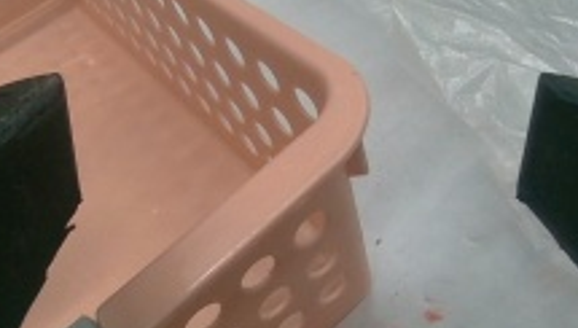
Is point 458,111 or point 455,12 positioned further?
point 455,12

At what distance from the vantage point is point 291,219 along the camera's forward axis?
12.0 cm

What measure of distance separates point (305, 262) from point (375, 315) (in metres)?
0.046

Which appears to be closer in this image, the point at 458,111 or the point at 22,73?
the point at 458,111

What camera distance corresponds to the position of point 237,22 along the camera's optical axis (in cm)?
13.6

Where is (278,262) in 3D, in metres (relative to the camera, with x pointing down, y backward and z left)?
(0.021, -0.127, 0.002)

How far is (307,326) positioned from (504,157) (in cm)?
8.7

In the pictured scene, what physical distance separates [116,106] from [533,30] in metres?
0.174

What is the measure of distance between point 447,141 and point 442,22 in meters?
0.063

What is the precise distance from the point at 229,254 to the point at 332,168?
2.3cm

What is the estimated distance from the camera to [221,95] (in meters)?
0.187

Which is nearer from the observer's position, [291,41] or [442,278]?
[291,41]

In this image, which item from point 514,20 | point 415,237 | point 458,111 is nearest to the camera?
point 415,237

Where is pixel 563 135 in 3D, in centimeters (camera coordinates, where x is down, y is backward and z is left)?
(-0.5, -9.4, -4.3)

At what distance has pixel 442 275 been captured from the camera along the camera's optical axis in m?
0.172

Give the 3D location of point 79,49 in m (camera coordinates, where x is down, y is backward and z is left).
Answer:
(-0.058, -0.291, 0.107)

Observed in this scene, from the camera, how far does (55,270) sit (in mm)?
207

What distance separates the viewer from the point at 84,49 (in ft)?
0.950

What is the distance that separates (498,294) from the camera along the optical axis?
0.165 meters

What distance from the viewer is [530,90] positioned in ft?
0.675

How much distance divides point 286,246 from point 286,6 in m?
0.175

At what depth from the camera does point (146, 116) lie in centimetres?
24.6

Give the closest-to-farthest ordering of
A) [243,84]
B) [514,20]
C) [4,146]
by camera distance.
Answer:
[4,146] < [243,84] < [514,20]
